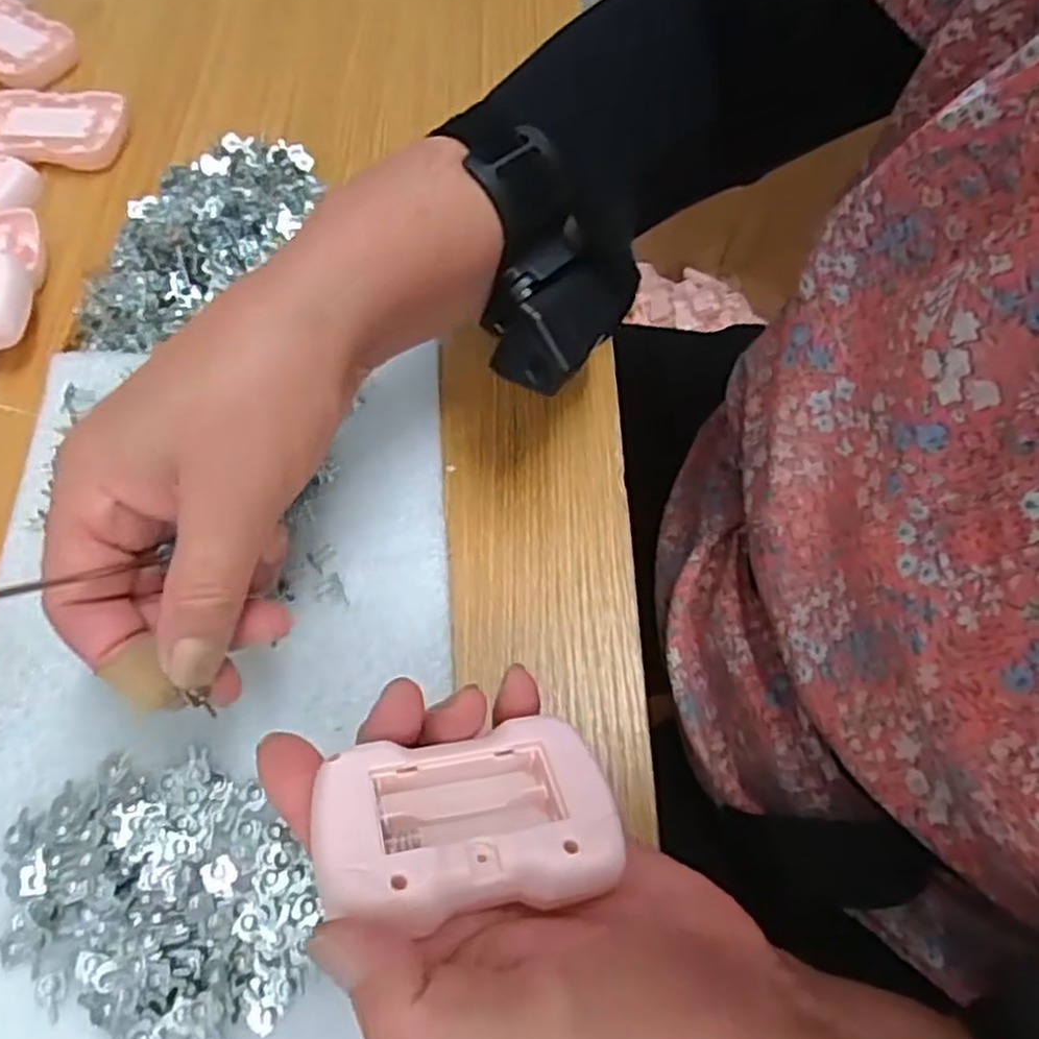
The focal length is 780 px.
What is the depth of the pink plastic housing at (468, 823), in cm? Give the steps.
Opposite edges: (310, 853), (616, 803)
Physical size ≈ 9.0 cm
Apparent size = sqrt((616 - 310)^2 + (853 - 803)^2) = 310 px
Depth = focal length * physical size / apparent size = 780 * 9.0 / 310 = 22.6 cm
